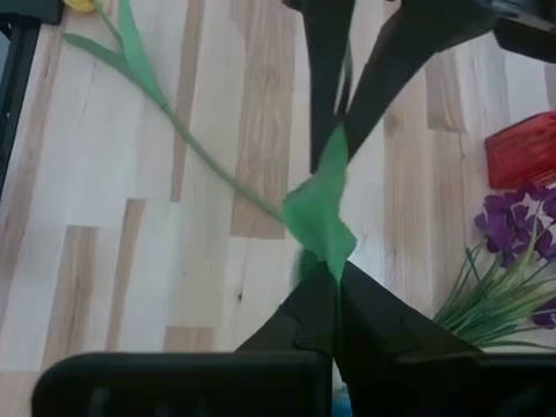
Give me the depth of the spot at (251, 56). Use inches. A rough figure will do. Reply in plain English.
Measured from the camera, the spot at (251, 56) is 14 inches away.

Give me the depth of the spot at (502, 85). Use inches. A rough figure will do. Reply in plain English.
Measured from the camera, the spot at (502, 85) is 15 inches away.

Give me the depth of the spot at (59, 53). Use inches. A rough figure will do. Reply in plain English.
Measured from the camera, the spot at (59, 53) is 14 inches away.

